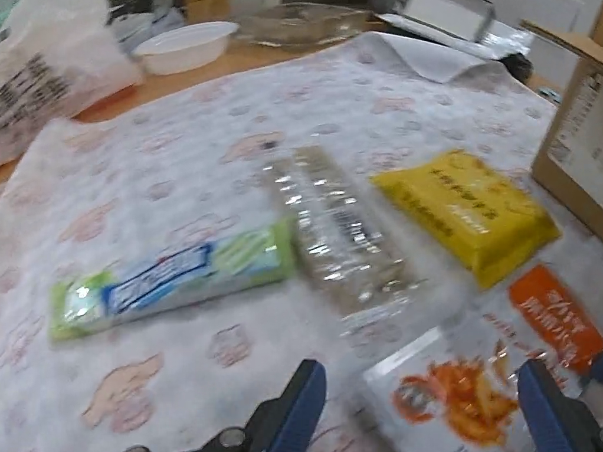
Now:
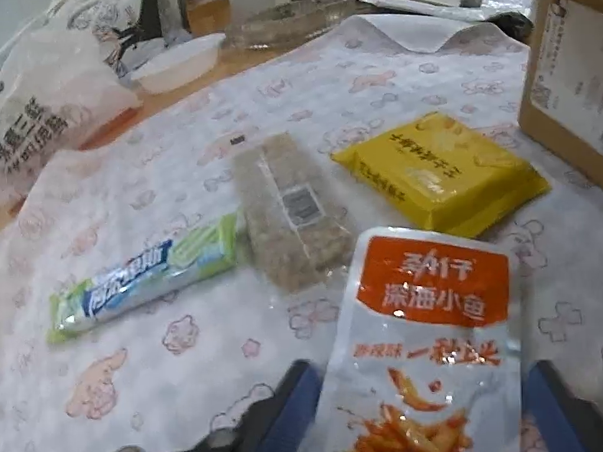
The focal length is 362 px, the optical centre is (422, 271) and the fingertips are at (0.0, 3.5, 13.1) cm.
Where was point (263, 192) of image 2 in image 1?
[311, 206]
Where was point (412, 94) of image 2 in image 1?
[433, 125]
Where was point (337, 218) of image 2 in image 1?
[389, 243]
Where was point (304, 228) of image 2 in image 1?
[360, 249]
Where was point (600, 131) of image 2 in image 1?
out of view
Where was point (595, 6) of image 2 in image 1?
out of view
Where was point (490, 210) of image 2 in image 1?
[519, 251]
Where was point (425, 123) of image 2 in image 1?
[457, 160]
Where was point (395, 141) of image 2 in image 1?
[435, 175]
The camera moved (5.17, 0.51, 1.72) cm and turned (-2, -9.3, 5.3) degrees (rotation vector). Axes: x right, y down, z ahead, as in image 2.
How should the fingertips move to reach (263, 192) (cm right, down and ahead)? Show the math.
Match in image 1: (311, 206)
Lens distortion: too large to triangulate
Depth ≈ 17.8 cm
Right of the camera ≈ -8.5 cm
Down from the camera ≈ -4.2 cm
From the fingertips = (right, down, depth) - fingertips = (-8.5, -4.2, 17.8) - (0.0, 3.5, 13.1) = (-8.5, -7.7, 4.7) cm
Between the fingers? no
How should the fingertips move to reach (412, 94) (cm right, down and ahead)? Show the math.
Match in image 1: (433, 125)
Lens distortion: large, but it has little effect on this depth
Corrected for the turn = (433, 125) rotated by (2, 9.3, -5.3) degrees = (478, 105)
Disparity in x = 478 - 412 = 66 px
Pixels from centre = 478 - 422 = 56 px
Depth = (focal length · move right - pixels from centre · move ahead) / disparity = (362 · 5.17 - 56 · 1.72) / 66 = (1871.54 - 96.32) / 66 = 1775.22 / 66 = 26.9 cm
Right of the camera ≈ -0.8 cm
Down from the camera ≈ -14.4 cm
From the fingertips = (right, down, depth) - fingertips = (-0.8, -14.4, 26.9) - (0.0, 3.5, 13.1) = (-0.8, -17.9, 13.8) cm
Between the fingers? no
